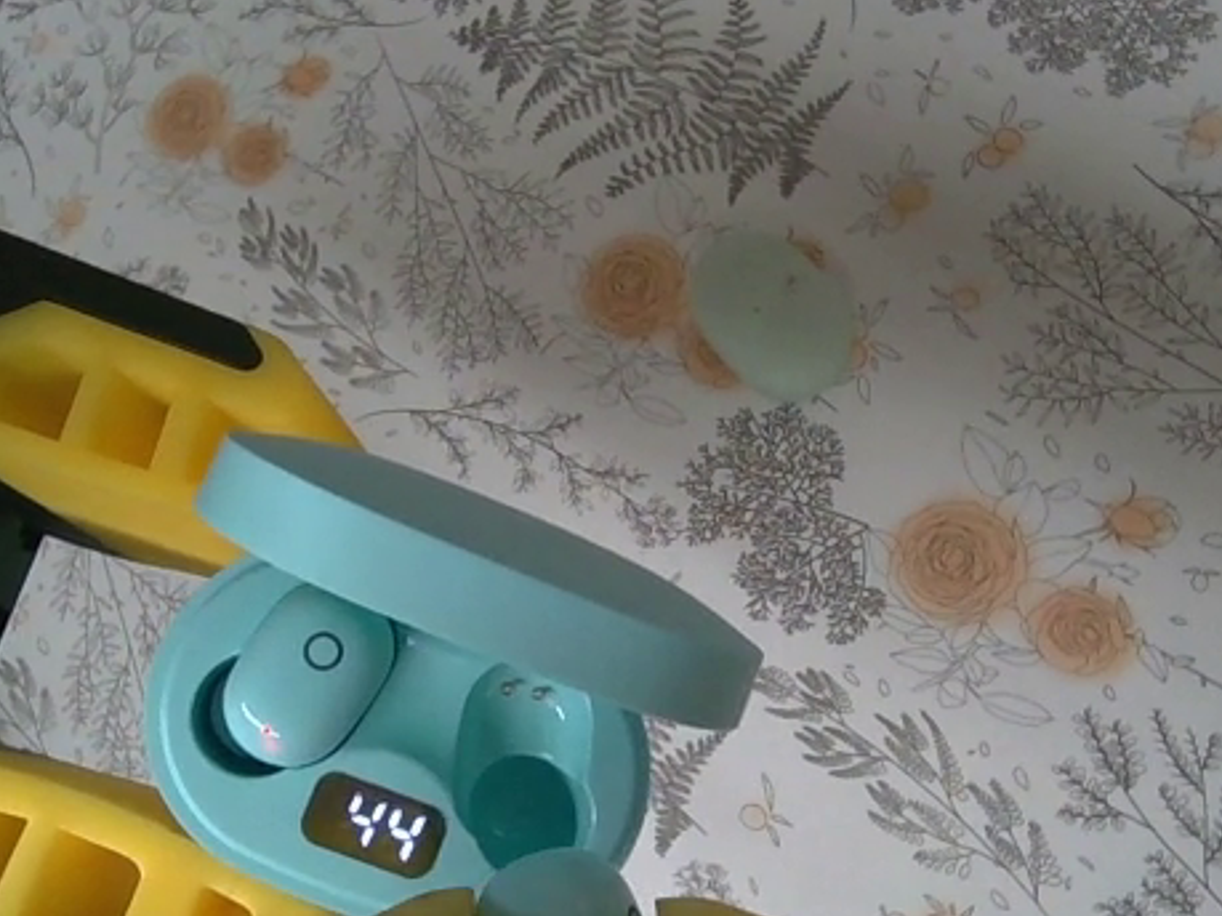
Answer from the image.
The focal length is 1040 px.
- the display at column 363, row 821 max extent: 1.5 cm
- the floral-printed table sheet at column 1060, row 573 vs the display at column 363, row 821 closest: The display
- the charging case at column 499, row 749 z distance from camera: 11.8 cm
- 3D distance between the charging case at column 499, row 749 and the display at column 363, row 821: 1.7 cm
